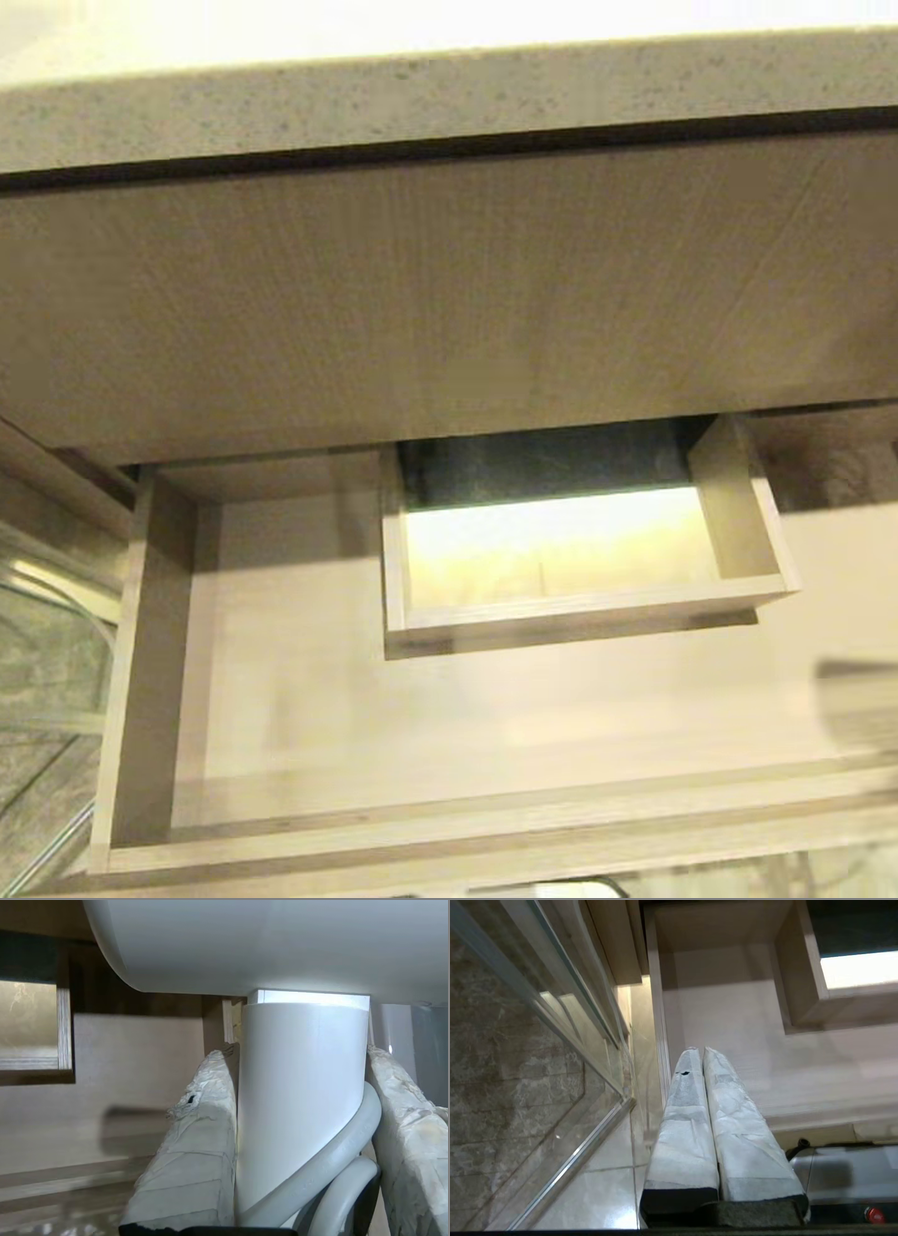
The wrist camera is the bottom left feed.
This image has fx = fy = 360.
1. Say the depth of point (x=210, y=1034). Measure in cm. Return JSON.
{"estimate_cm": 74.4}
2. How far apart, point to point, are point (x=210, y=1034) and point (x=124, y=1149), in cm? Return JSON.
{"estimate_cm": 27.5}
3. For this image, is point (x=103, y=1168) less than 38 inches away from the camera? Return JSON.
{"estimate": true}
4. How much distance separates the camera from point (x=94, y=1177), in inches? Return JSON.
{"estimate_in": 22.6}
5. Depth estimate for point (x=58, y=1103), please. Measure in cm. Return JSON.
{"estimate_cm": 67.2}
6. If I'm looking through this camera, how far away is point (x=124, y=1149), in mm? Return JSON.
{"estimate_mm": 699}
